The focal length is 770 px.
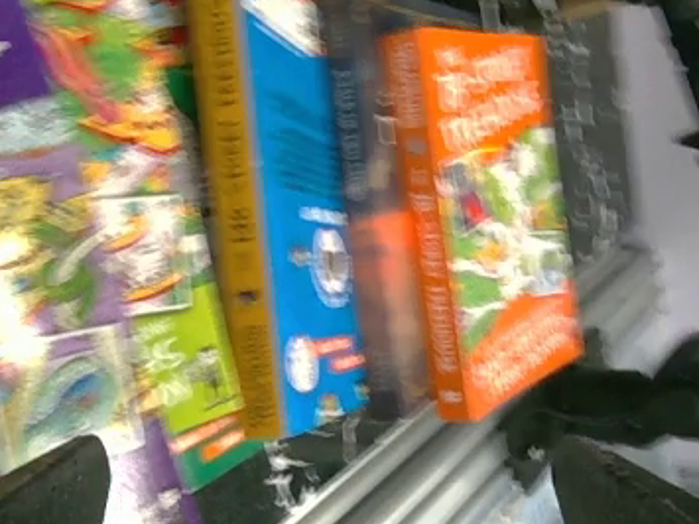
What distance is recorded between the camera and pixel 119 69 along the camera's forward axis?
0.818 ft

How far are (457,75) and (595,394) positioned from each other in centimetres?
30.8

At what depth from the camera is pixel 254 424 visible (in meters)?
0.289

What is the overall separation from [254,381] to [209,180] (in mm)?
80

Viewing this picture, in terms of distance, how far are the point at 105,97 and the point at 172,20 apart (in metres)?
0.080

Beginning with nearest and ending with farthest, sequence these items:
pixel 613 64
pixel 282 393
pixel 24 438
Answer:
pixel 24 438 → pixel 282 393 → pixel 613 64

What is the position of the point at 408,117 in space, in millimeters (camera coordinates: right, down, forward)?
(28, -69, 381)

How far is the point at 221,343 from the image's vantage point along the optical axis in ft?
0.891

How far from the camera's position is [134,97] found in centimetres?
25.3

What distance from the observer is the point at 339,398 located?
0.338 metres

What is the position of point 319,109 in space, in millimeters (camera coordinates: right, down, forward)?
(-14, -69, 360)

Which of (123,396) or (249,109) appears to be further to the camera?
(249,109)

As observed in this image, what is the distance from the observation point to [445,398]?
40.1 cm

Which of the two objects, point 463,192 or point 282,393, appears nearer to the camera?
point 282,393

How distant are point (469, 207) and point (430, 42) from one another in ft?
0.274

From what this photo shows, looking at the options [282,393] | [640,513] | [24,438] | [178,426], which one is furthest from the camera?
[282,393]

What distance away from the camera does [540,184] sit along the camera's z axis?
1.536 ft

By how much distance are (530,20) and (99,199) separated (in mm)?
482

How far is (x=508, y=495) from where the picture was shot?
563 millimetres

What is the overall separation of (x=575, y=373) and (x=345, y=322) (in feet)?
1.064

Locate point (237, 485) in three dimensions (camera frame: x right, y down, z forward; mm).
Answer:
(-53, 105, 353)

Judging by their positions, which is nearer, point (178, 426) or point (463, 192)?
point (178, 426)

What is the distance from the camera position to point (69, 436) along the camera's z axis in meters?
0.217
